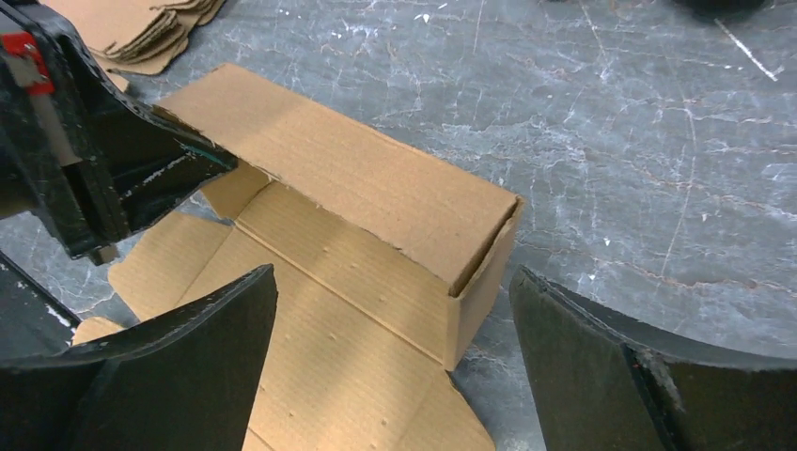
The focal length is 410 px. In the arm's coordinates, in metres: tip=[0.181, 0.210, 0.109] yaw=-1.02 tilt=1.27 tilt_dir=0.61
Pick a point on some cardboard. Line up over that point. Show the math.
Cardboard: pixel (341, 202)
Going straight down, the gripper lands at: (423, 317)
Offset right in the image ≈ -0.021 m
Offset up in the image ≈ 0.031 m
Image right, in the arm's axes = (cos(yaw), sin(yaw)) = (cos(-1.02), sin(-1.02)) = (0.523, -0.852)
Image up, in the arm's axes = (-sin(yaw), cos(yaw)) = (0.852, 0.523)
Move = offset right × image right + offset up × image up = -0.021 × (0.523, -0.852) + 0.031 × (0.852, 0.523) = (0.015, 0.034) m
Target = tip + move = (0.181, 0.210) + (0.015, 0.034) = (0.196, 0.244) m
Length of the move = √(0.015² + 0.034²) = 0.037 m
Already lined up (within 0.02 m)? 0.037 ≥ 0.02, so no
